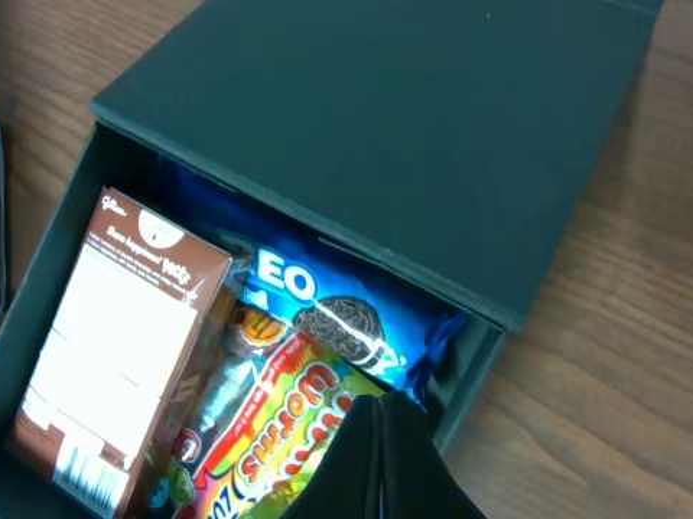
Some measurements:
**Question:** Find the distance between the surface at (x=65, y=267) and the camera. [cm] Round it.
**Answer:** It's 23 cm away.

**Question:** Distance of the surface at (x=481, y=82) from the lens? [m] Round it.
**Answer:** The camera is 0.21 m from the surface at (x=481, y=82).

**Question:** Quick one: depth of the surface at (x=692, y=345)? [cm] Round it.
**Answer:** 21 cm from the camera.

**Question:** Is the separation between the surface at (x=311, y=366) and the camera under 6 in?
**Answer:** no

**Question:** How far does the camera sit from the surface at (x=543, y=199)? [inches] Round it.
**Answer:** I'd say 7 in.

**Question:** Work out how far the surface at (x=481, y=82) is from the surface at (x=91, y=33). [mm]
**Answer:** My estimate is 259 mm.

